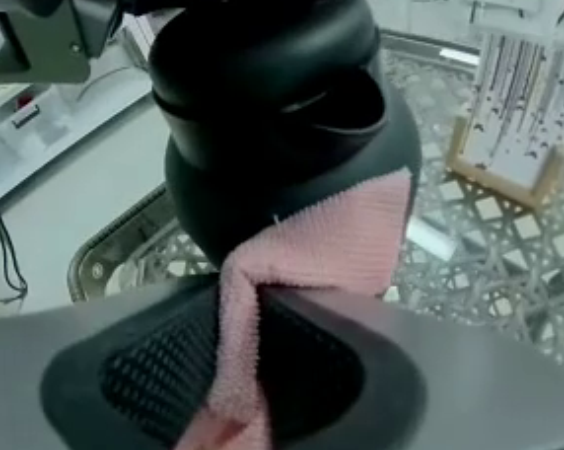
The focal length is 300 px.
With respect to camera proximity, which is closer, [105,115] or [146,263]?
[146,263]

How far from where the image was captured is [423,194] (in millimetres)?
298

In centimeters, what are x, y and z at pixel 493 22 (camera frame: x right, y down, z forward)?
(146.7, -119.1, 147.1)

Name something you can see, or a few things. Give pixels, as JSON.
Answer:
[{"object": "cloth", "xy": [296, 249]}]

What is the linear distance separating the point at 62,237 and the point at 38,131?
626 mm

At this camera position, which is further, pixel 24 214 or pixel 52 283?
pixel 24 214

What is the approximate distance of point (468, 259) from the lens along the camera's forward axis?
10.11 inches

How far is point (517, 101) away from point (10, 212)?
2.19m

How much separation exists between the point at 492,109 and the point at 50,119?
73.37 inches

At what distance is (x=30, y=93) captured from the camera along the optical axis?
1140 millimetres

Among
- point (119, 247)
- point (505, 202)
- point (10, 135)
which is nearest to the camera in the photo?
point (505, 202)

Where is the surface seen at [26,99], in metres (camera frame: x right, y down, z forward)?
(-1.352, -0.574, 1.133)

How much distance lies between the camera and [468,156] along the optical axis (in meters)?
0.28

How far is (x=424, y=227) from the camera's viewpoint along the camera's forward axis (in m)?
0.28

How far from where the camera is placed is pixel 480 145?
259 mm

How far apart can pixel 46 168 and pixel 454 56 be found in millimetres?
2141

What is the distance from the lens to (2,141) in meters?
1.15

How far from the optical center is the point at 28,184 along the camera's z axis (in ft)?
4.96
